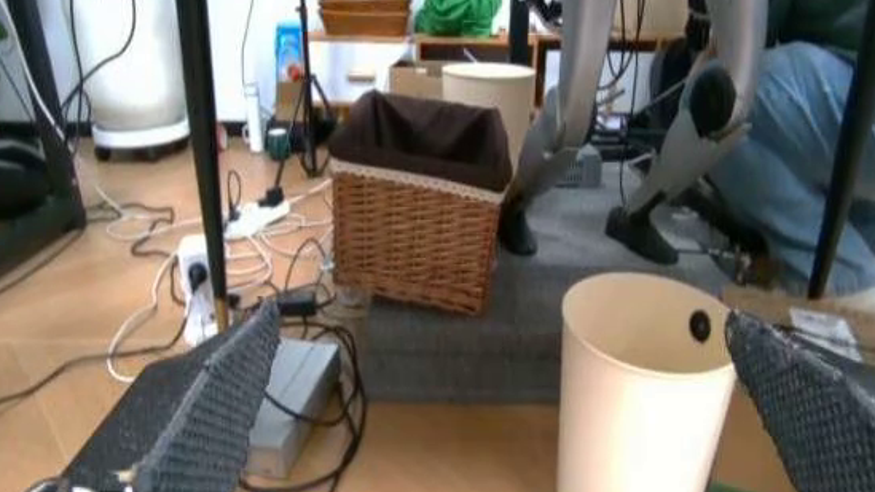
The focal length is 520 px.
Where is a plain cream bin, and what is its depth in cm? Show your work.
Pixel: (643, 411)
Endpoints: (558, 419), (722, 424)
Apparent size = √((722 − 558)² + (424 − 419)²) = 164 px
Actual size ≈ 20.0 cm
Distance = focal length × actual size / apparent size = 520 × 20.0 / 164 = 63.4 cm
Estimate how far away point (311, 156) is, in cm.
212.4
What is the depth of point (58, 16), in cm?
240.8
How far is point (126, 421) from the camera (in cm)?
8.1
